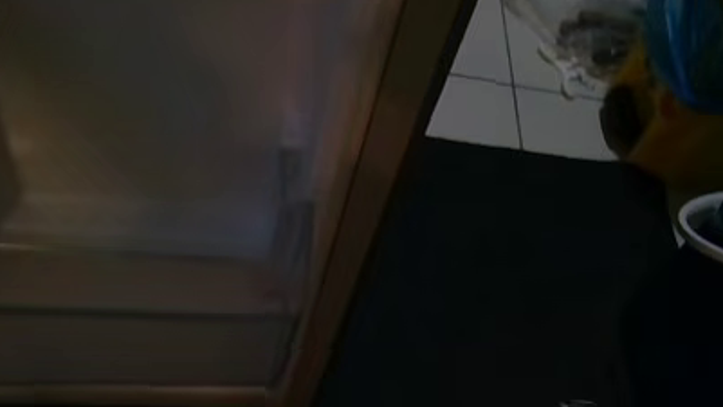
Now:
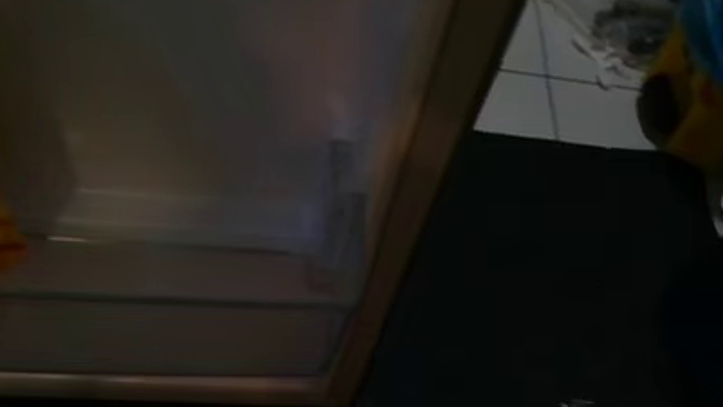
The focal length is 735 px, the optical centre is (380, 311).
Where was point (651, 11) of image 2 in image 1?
[615, 22]
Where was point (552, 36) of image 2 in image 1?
[518, 46]
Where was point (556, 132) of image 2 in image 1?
[520, 141]
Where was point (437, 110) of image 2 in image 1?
[385, 126]
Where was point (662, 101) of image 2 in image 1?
[624, 112]
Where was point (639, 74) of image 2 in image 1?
[602, 85]
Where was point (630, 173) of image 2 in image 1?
[592, 183]
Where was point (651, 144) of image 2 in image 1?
[614, 155]
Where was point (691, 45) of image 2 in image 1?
[652, 59]
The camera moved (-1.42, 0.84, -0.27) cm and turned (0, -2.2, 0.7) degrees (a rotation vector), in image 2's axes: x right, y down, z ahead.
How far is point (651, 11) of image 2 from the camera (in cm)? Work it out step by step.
Match in image 1: (615, 22)
Lens distortion: small
Without the rotation = (615, 22) rotated by (0, 2.2, -0.7) degrees = (643, 15)
Disparity in x = 643 - 651 = -8 px, too small to triangulate
Depth by eye ≈ 117.6 cm
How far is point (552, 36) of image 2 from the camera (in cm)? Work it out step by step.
Match in image 1: (518, 46)
Lens distortion: small
Without the rotation = (518, 46) rotated by (0, 2.2, -0.7) degrees = (544, 42)
Disparity in x = 544 - 552 = -8 px, too small to triangulate
Depth by eye ≈ 118.0 cm
